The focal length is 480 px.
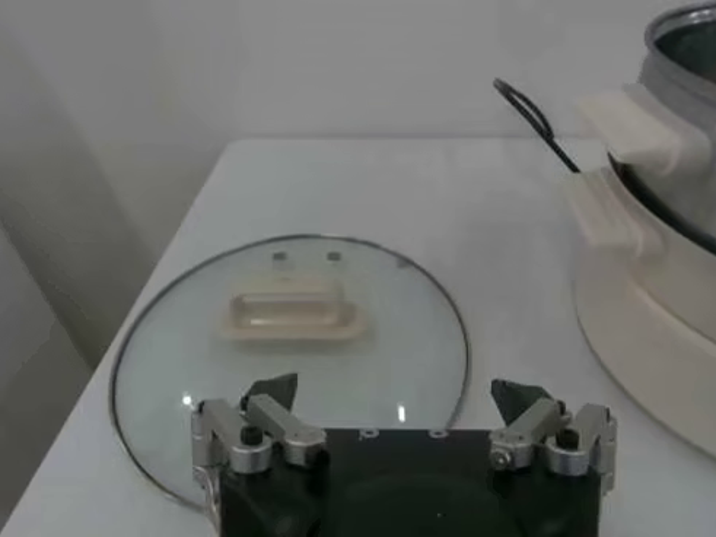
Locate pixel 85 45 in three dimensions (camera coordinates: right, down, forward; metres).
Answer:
(-0.340, -0.277, 0.602)

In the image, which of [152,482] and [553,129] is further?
[553,129]

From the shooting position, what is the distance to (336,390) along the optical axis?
0.35 m

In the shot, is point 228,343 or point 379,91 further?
point 379,91

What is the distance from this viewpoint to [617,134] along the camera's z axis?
0.25 metres

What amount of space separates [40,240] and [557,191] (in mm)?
799

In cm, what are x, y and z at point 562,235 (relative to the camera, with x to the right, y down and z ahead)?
(21.0, -3.4, 48.7)

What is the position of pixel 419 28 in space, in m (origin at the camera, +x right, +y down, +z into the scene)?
(0.074, -0.286, 0.571)

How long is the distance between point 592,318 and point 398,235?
0.667ft

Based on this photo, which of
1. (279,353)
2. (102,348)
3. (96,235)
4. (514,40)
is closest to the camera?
(279,353)

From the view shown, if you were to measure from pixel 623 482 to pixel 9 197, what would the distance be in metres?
0.88

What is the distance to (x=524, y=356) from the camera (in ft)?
1.24

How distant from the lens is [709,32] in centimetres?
33.1

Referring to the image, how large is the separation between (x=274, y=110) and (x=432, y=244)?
0.31m

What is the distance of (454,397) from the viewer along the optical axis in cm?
34.6

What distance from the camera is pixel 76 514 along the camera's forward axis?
299 millimetres

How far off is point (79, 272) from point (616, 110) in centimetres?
85.9

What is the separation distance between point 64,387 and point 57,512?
50.4 centimetres

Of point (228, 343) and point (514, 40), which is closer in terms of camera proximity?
point (228, 343)

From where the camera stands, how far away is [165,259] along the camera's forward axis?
47.8 cm

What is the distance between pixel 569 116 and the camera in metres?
0.64

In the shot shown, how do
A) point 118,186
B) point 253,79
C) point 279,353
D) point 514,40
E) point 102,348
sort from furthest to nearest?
1. point 102,348
2. point 118,186
3. point 253,79
4. point 514,40
5. point 279,353

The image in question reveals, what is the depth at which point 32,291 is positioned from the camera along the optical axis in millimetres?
677
